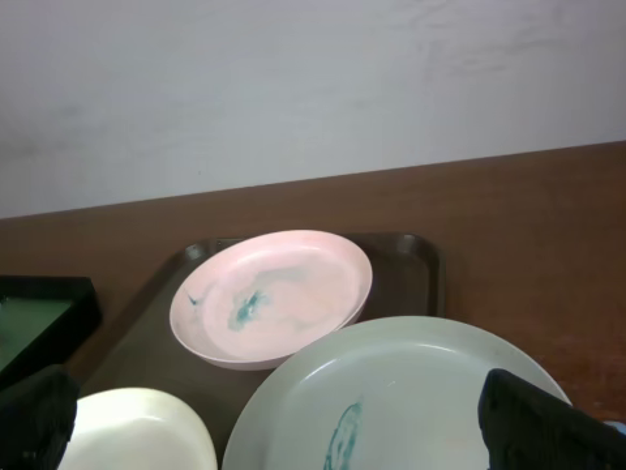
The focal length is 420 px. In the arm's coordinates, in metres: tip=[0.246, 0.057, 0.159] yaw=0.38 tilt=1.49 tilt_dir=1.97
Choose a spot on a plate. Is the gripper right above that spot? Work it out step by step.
Plate: pixel (277, 291)
Where the gripper would land: below the image
Error right in the image ≈ -0.042 m
Error up in the image ≈ 0.268 m
Image right, in the arm's axes = (cos(yaw), sin(yaw)) = (cos(0.38), sin(0.38)) = (0.929, 0.371)
Image up, in the arm's axes = (-sin(yaw), cos(yaw)) = (-0.371, 0.929)
Move = error right × image right + error up × image up = -0.042 × (0.929, 0.371) + 0.268 × (-0.371, 0.929) = (-0.138, 0.233) m
Goal = tip + move = (0.246, 0.057) + (-0.138, 0.233) = (0.108, 0.290) m
Distance to move = √((-0.138)² + 0.233²) = 0.271 m
Lined up (within 0.02 m)? 0.271 ≥ 0.02, so no
